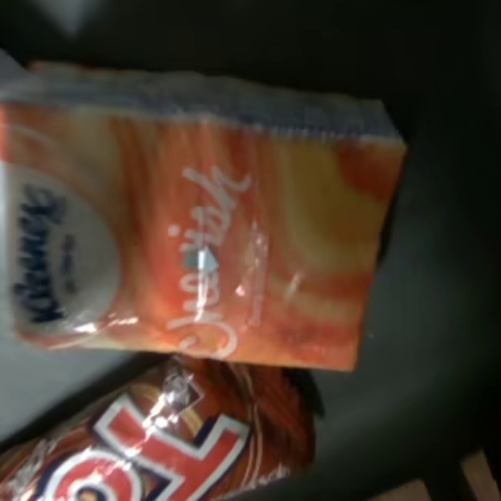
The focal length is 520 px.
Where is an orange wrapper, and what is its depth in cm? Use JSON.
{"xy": [196, 188], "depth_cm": 9.0}
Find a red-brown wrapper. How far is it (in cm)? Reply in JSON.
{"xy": [199, 434], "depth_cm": 12.6}
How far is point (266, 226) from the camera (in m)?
0.091
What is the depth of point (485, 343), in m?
0.127
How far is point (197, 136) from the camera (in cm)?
8.8
